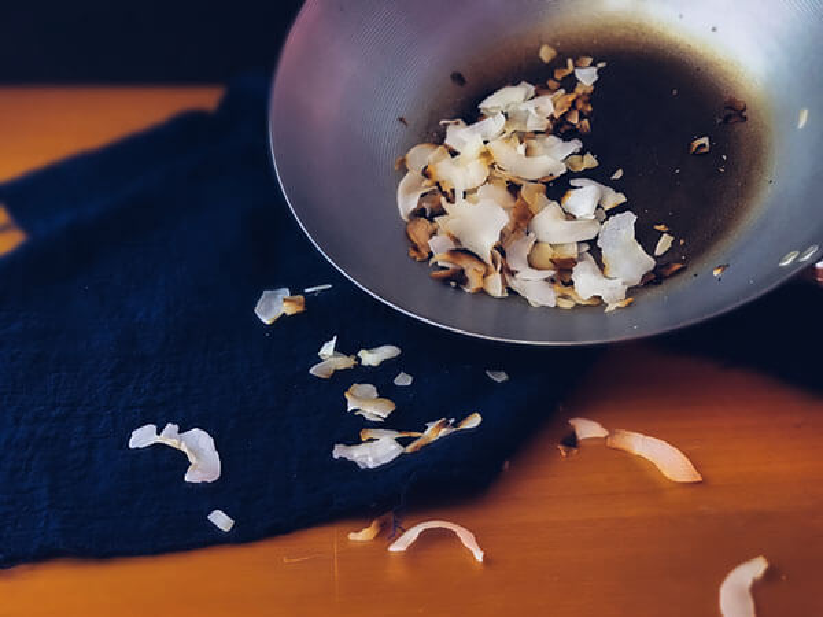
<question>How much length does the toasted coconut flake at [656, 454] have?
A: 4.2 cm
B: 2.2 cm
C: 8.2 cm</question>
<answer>A</answer>
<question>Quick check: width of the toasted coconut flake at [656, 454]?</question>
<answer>1.0 cm.</answer>
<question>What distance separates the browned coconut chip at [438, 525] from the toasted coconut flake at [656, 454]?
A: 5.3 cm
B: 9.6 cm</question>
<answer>B</answer>
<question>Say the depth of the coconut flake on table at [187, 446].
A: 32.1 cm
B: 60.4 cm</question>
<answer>B</answer>
